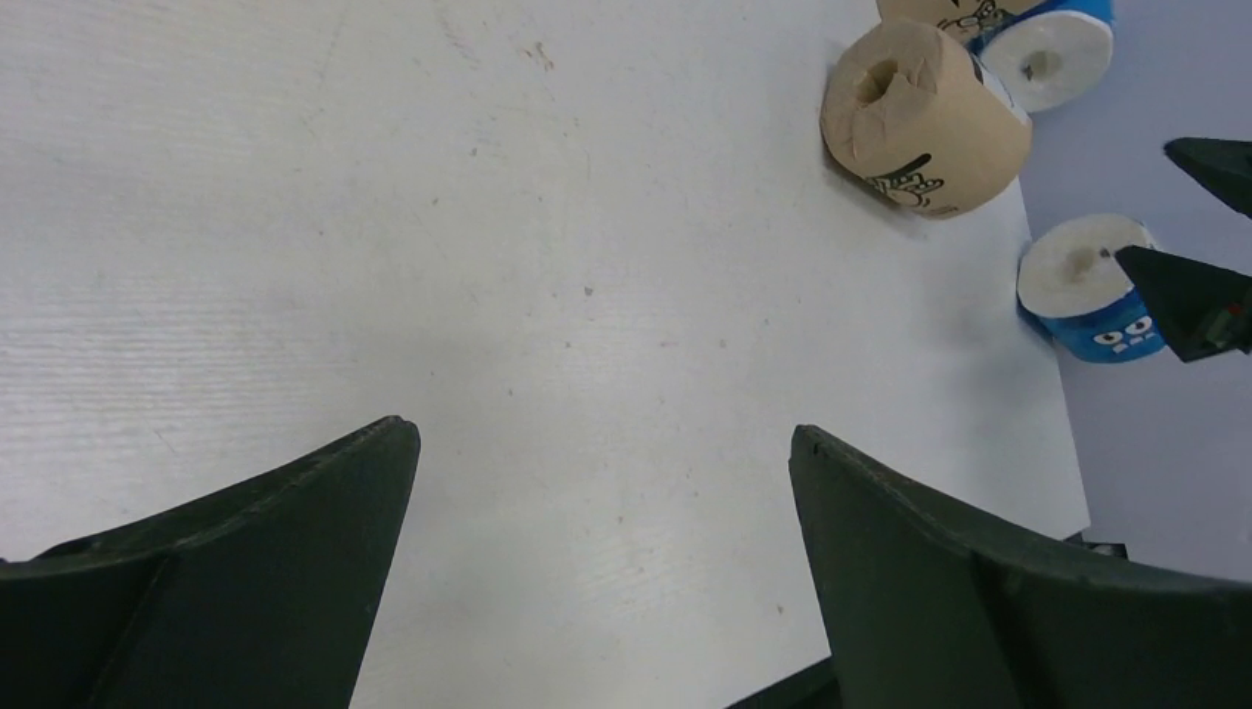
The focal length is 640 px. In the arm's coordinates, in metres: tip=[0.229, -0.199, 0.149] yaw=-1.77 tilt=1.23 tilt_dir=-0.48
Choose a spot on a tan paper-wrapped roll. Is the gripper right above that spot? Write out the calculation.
Tan paper-wrapped roll: at (923, 121)
Spot straight below the gripper: (406, 471)
Error right in the image: about 0.281 m
Error up in the image: about 0.229 m
Image right, in the arm's axes = (cos(yaw), sin(yaw)) = (cos(-1.77), sin(-1.77)) = (-0.198, -0.980)
Image up, in the arm's axes = (-sin(yaw), cos(yaw)) = (0.980, -0.198)
Move = error right * image right + error up * image up = 0.281 * (-0.198, -0.980) + 0.229 * (0.980, -0.198) = (0.169, -0.321) m
Goal = tip + move = (0.229, -0.199) + (0.169, -0.321) = (0.398, -0.520) m
Length of the move = sqrt(0.169^2 + (-0.321)^2) = 0.363 m
Lined up (within 0.02 m)? 0.363 >= 0.02, so no
